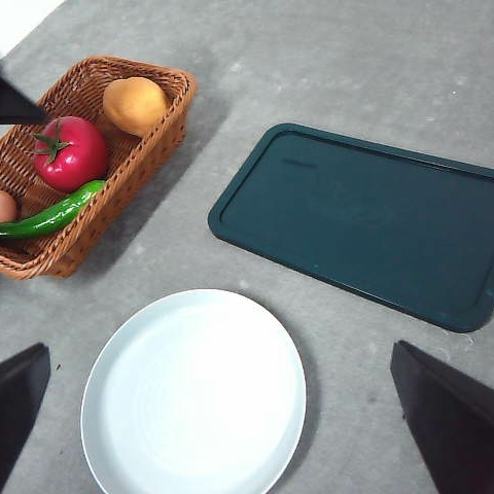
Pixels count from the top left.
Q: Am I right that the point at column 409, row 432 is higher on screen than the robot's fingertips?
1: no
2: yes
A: 1
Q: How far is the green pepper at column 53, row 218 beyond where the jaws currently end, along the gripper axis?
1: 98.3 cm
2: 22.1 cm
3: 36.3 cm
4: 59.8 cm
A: 3
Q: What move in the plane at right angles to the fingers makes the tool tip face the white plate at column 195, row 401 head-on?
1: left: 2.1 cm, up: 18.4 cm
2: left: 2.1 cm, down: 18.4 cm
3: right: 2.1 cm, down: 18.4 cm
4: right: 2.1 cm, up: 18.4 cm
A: 2
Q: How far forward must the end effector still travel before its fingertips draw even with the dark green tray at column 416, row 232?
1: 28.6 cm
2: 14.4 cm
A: 1
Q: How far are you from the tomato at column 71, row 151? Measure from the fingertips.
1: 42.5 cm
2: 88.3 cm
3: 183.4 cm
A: 1
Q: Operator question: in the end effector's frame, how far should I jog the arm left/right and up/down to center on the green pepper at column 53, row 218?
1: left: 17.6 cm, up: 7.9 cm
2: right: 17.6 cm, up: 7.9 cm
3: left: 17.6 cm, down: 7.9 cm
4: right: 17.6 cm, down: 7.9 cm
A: 3
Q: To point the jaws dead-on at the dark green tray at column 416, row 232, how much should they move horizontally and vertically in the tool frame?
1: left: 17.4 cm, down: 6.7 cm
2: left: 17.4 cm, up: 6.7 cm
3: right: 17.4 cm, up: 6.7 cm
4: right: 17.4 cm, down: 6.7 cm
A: 4
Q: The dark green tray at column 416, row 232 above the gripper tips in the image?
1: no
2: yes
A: 2
